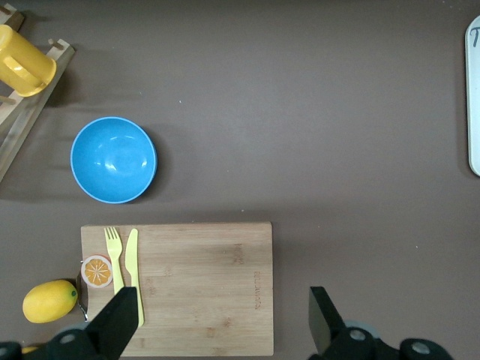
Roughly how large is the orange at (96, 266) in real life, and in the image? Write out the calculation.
Physical span ≈ 5.7 cm
Edge pixels: (96, 255), (96, 287)
Apparent span = 287 − 255 = 32 px
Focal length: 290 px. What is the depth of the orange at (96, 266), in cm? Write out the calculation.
Depth = focal length × physical span ÷ apparent span = 290 × 5.7 ÷ 32 = 51.7 cm
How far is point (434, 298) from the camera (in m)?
0.506
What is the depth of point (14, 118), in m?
0.459
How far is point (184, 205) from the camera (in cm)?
50.3
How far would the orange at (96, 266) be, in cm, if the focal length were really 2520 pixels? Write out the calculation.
Depth = focal length × physical span ÷ apparent span = 2520 × 5.7 ÷ 32 = 448.9 cm
